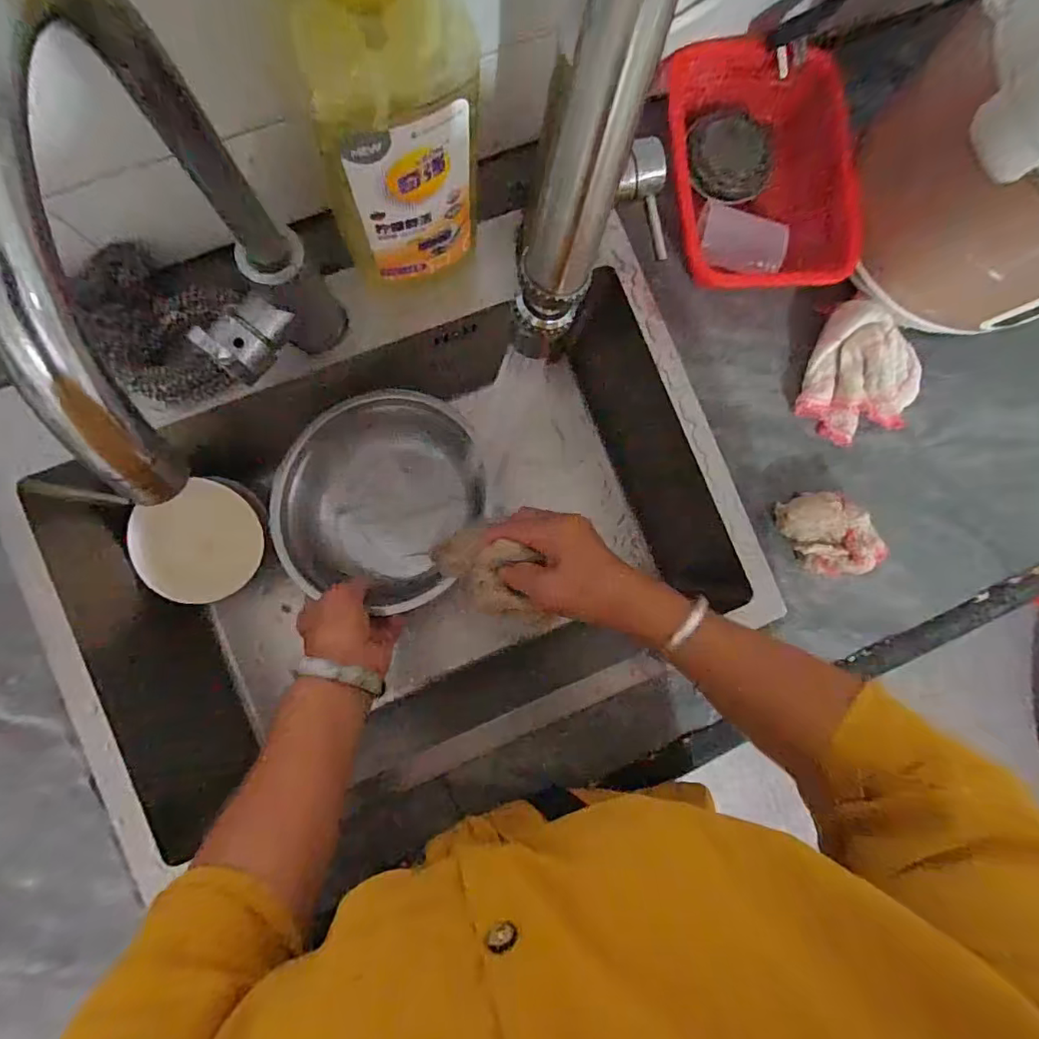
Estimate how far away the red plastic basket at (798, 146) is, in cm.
46.6
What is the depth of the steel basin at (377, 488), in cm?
53.8
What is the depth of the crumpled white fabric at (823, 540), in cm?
47.5
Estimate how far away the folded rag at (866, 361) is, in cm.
47.6
